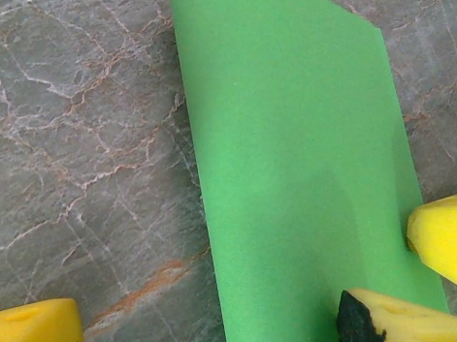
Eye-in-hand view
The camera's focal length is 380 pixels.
[INFO] left/right shift for the green sheet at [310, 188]: Right by 29 mm.
[INFO] Wrist-cam up/down from the tool axis toward the green sheet: Up.
[INFO] approach-axis distance from the jaw tips to the green sheet: 26 mm.
